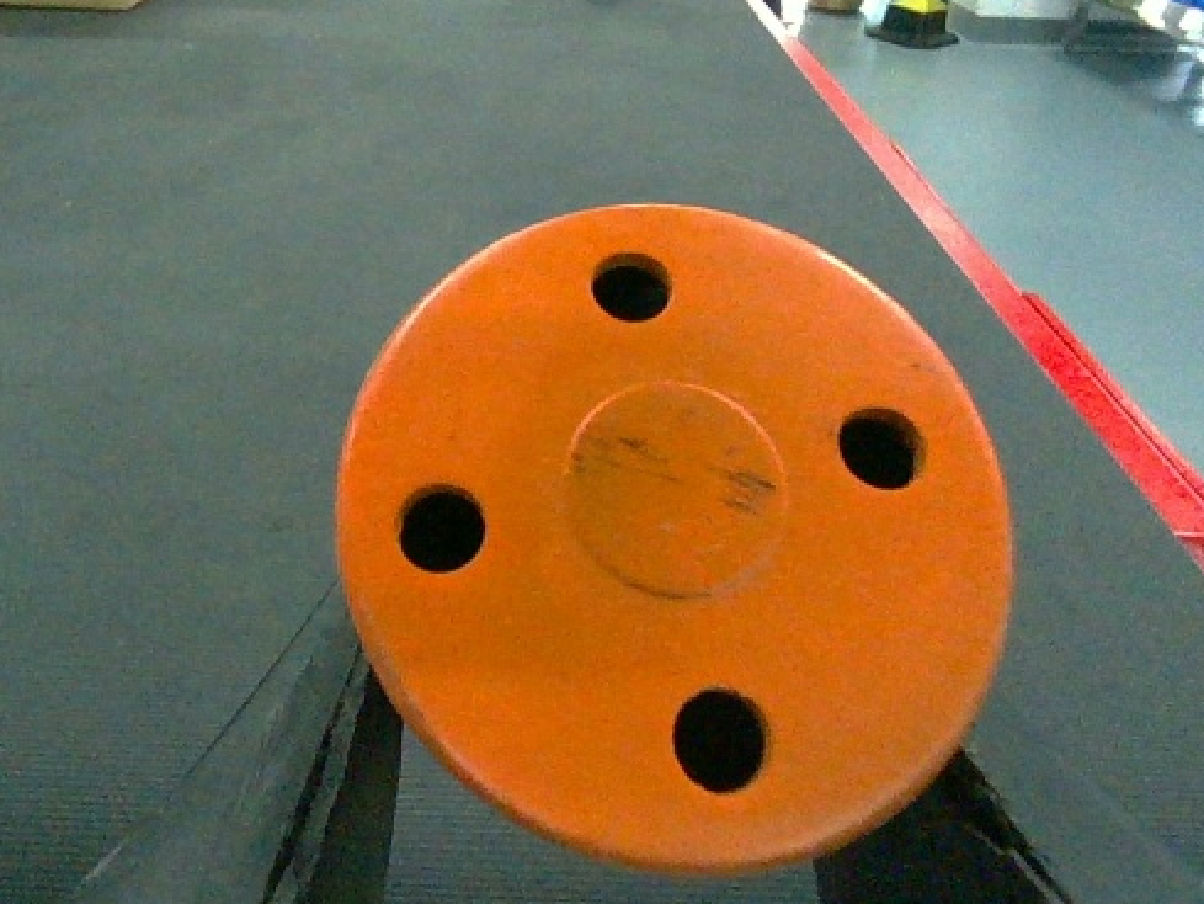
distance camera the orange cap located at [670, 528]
about 67 millimetres
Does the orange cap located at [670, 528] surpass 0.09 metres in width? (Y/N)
N
